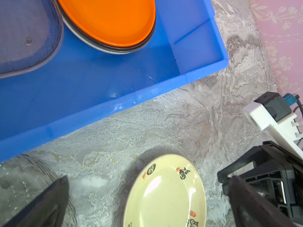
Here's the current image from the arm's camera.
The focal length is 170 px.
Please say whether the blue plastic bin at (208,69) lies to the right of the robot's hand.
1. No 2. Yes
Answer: 2
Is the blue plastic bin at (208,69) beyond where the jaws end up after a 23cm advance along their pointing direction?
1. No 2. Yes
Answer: 1
